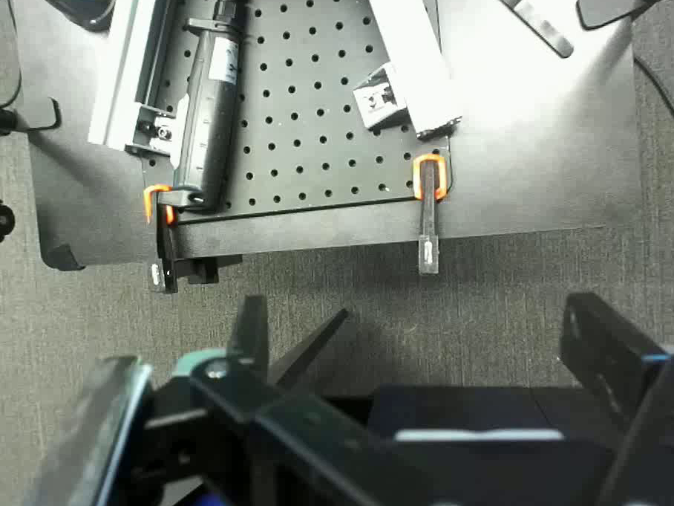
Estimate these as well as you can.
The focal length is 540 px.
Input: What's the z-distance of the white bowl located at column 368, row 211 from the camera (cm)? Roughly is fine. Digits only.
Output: can't see any white bowl
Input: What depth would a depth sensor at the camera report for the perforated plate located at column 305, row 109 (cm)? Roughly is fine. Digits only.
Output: 51
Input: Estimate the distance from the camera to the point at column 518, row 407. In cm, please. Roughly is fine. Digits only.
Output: 102
